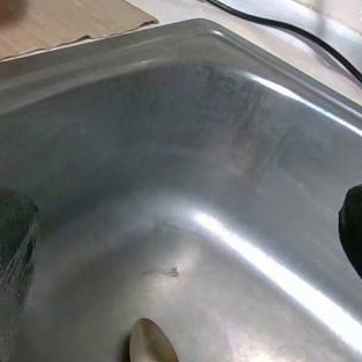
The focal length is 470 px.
Question: Please tell me the depth of the point at (333, 123) as seen from the camera.
Answer: 0.402 meters

Question: Taking depth into account, what's the distance between the point at (333, 123) and the point at (332, 25)?
Answer: 0.132 meters

Question: Tell me how far into the scene the point at (151, 93) sits, measured from the camera.
Answer: 0.384 meters

Question: Could you figure out which of the point at (135, 133) and the point at (318, 29) is farther away?
Answer: The point at (318, 29)

Question: Compute the norm of the vector from the point at (224, 131) to the point at (151, 93).
Answer: 0.086 meters

Question: dist the point at (253, 100) to the point at (318, 29)?
Answer: 0.129 meters

